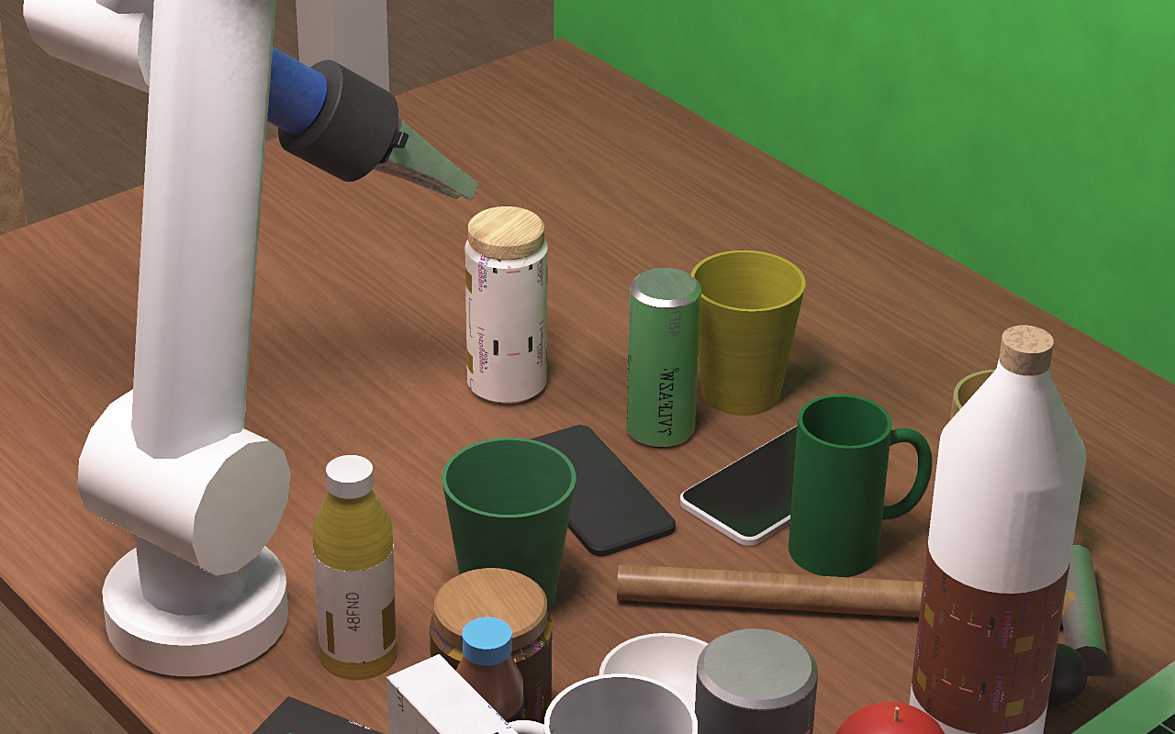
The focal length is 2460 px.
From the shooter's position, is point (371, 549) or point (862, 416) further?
point (862, 416)

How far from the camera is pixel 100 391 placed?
1.931 meters

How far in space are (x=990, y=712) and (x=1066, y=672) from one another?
0.095 metres

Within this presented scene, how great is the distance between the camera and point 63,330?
2002 millimetres

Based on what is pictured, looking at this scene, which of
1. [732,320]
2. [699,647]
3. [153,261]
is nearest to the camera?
[153,261]

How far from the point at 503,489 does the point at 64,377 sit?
1.400 feet

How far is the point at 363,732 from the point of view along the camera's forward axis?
157.1 cm

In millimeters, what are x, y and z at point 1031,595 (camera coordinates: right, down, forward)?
(270, 139, 1499)

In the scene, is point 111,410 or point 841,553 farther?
point 841,553

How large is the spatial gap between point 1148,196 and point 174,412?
79.3cm

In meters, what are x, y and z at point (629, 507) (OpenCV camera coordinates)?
(0.031, 0.103, 1.802)

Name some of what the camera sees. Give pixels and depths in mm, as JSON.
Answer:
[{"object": "jar", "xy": [506, 305], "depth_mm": 1865}, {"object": "phone", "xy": [607, 496], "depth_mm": 1813}]

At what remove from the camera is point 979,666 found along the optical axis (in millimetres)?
1530

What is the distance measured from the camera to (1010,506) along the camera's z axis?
1.458 m

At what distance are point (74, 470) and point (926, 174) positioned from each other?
2.495 feet

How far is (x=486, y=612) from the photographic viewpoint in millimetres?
1556

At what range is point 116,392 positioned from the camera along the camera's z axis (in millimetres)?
1930

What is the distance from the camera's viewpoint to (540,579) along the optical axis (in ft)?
5.514
